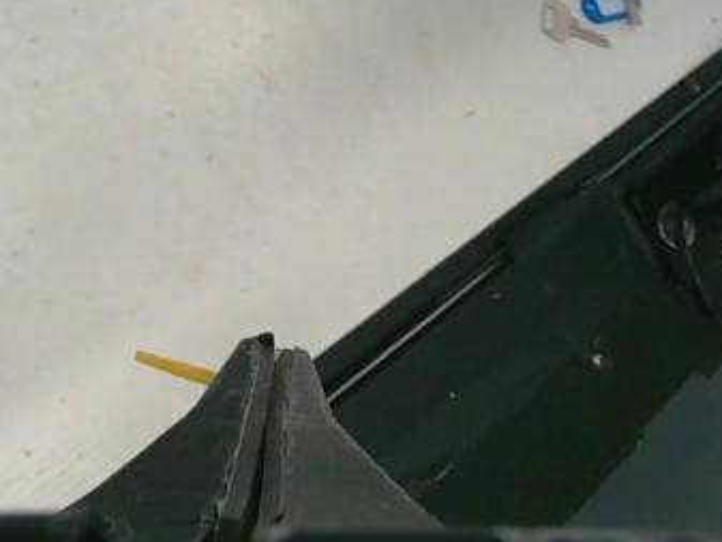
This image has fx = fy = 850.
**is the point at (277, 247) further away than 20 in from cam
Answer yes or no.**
no

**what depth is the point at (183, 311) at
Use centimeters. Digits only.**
37.7

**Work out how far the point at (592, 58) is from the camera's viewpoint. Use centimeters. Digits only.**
52.2

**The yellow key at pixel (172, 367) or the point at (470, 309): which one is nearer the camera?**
yellow key at pixel (172, 367)

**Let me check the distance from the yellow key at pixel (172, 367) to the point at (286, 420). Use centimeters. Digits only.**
27.8

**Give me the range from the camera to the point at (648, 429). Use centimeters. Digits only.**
50.4

